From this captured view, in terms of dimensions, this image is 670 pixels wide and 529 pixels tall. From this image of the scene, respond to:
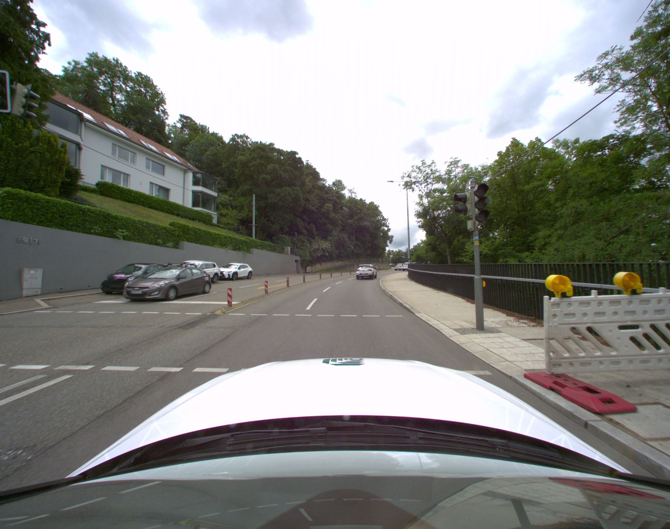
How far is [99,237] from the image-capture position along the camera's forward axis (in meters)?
13.6

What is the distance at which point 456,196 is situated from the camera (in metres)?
5.96

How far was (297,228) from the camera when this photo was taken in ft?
169

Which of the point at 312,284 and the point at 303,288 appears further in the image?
the point at 312,284

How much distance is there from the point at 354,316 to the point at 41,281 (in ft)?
45.4

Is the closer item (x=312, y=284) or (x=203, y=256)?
(x=312, y=284)

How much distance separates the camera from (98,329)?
594cm

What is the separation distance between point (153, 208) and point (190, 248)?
11563mm

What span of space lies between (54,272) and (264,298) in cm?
968

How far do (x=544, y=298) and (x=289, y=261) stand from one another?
37.0m

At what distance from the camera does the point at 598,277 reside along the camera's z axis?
4.87 m

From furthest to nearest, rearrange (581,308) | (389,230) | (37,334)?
(389,230) > (37,334) > (581,308)

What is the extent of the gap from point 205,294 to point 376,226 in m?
53.3

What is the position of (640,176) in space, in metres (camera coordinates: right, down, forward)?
(9.28, -2.64, 7.74)

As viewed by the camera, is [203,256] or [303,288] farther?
[203,256]

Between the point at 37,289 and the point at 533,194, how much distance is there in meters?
26.1

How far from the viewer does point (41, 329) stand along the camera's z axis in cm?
587

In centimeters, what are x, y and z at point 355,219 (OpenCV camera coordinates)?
(383, -1028, 5970)

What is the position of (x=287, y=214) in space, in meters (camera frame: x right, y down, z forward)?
(-8.54, -7.84, 40.64)

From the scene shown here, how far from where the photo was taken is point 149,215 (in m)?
24.8

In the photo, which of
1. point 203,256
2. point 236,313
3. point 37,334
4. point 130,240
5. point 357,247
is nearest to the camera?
point 37,334

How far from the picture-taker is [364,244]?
63.4m

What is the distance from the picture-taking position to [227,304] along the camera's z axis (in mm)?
9930
